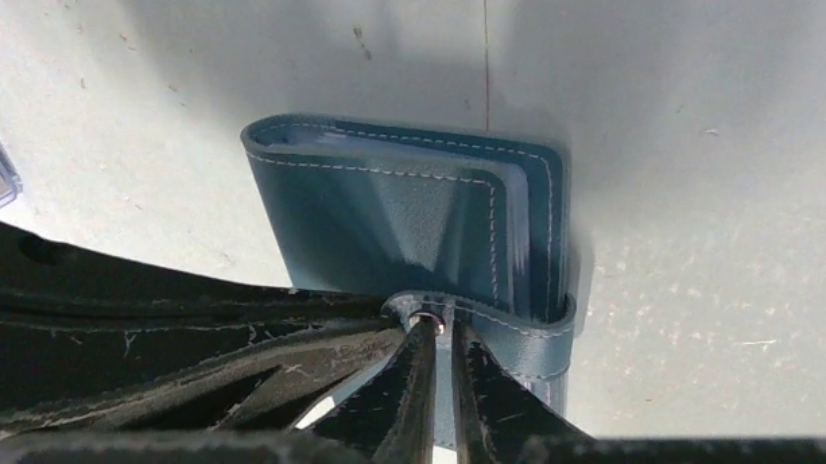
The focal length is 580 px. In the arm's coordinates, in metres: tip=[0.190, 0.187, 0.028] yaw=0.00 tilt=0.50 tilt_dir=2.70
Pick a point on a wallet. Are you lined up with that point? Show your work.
Wallet: at (418, 211)
Spot straight below the gripper: (472, 292)
Gap right in the picture ~ -0.006 m
Gap up in the picture ~ 0.035 m
Picture right, in the arm's axes = (cos(yaw), sin(yaw)) = (cos(0.00), sin(0.00)) = (1.000, 0.000)
Picture up, in the arm's axes = (-sin(yaw), cos(yaw)) = (0.000, 1.000)
Move = gap right * picture right + gap up * picture up = -0.006 * (1.000, 0.000) + 0.035 * (0.000, 1.000) = (-0.006, 0.035) m
New position = tip + move = (0.190, 0.187) + (-0.006, 0.035) = (0.184, 0.222) m
Length of the move = sqrt((-0.006)**2 + 0.035**2) = 0.036 m
Lined up (within 0.02 m)? 0.036 >= 0.02, so no
